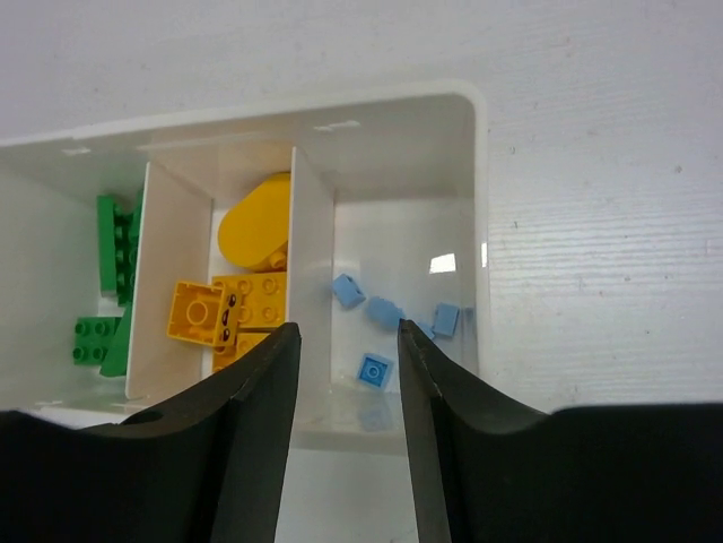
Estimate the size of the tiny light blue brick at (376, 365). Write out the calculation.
True size ≈ 1.8 cm
Endpoints: (370, 384), (380, 355)
Size in pixels = √((380 − 370)² + (384 − 355)²) = 31 px
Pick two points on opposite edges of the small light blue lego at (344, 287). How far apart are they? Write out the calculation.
True size ≈ 1.9 cm
Endpoints: (338, 277), (356, 305)
Size in pixels = √((356 − 338)² + (305 − 277)²) = 33 px
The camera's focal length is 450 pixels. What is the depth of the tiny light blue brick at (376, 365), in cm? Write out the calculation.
Depth = focal length × true size ÷ size in pixels = 450 × 1.8 ÷ 31 = 26.1 cm
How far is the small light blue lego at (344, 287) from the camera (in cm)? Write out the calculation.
Depth = focal length × true size ÷ size in pixels = 450 × 1.9 ÷ 33 = 25.9 cm
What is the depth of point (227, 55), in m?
0.318
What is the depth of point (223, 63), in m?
0.318
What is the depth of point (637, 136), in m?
0.241
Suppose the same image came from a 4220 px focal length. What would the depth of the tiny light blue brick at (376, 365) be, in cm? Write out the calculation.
Depth = focal length × true size ÷ size in pixels = 4220 × 1.8 ÷ 31 = 245.0 cm
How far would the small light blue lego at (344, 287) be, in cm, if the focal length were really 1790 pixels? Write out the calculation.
Depth = focal length × true size ÷ size in pixels = 1790 × 1.9 ÷ 33 = 103.1 cm
